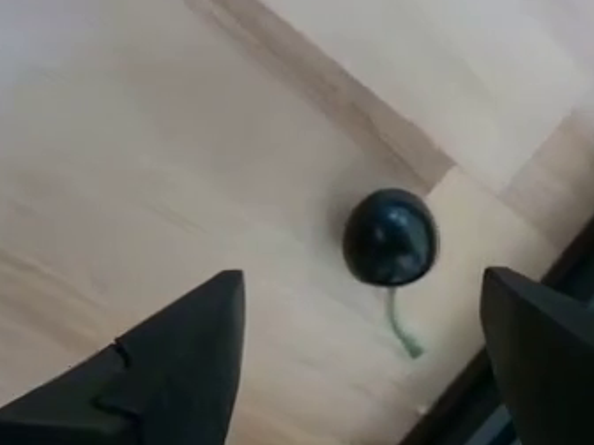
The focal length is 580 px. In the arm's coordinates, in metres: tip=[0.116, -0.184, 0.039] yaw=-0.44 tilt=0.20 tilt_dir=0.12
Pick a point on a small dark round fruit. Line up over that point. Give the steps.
Small dark round fruit: pixel (389, 228)
Spot straight below the gripper: (334, 231)
Offset right in the picture ≈ 0.012 m
Offset up in the picture ≈ 0.002 m
Picture right, in the arm's axes = (cos(yaw), sin(yaw)) = (cos(-0.44), sin(-0.44)) = (0.905, -0.426)
Picture up, in the arm's axes = (-sin(yaw), cos(yaw)) = (0.426, 0.905)
Move = offset right × picture right + offset up × picture up = 0.012 × (0.905, -0.426) + 0.002 × (0.426, 0.905) = (0.012, -0.003) m
Target = tip + move = (0.116, -0.184) + (0.012, -0.003) = (0.128, -0.187) m
Distance to move = √(0.012² + (-0.003)²) = 0.012 m
Lined up to begin with (within 0.02 m)? 0.012 < 0.02, so yes
